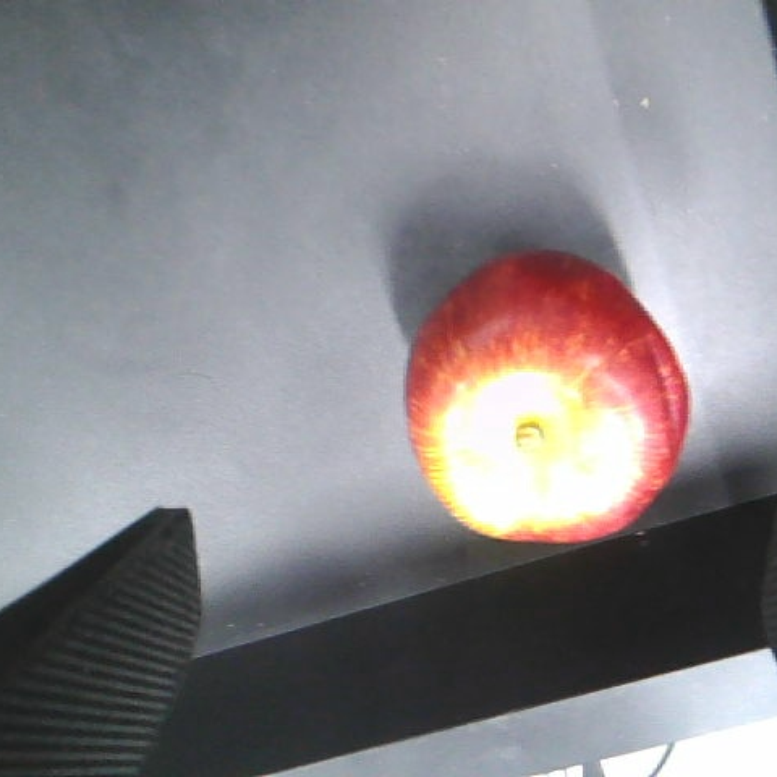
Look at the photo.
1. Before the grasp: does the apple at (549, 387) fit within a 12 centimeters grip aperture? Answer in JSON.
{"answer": true}
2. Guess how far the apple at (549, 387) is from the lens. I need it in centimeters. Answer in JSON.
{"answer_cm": 18.1}
